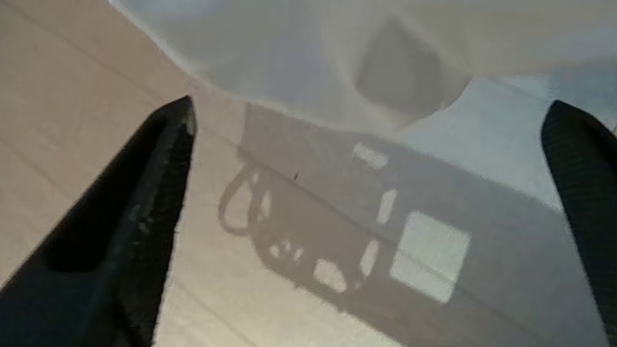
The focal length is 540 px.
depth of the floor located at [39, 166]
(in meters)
Maybe 0.883 meters.

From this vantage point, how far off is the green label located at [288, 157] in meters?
I can't tell, because I don't see any green label.

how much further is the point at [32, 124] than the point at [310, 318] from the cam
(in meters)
Estimated 0.228 meters.

